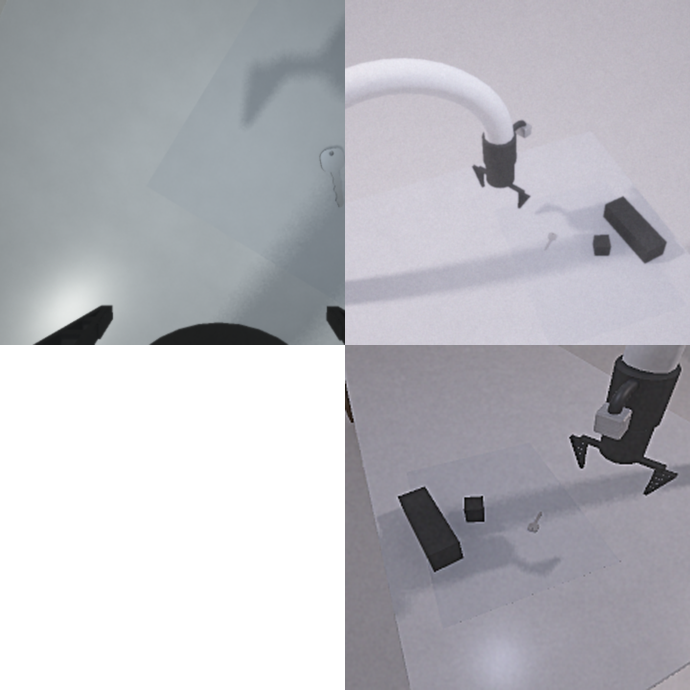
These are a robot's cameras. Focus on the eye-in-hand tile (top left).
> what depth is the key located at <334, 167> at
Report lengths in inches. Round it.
Somewhere near 10in.
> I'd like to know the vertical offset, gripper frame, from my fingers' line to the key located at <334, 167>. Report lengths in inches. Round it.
Roughly 2in up.
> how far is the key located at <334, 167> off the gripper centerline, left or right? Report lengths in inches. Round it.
Estimate: 4in right.
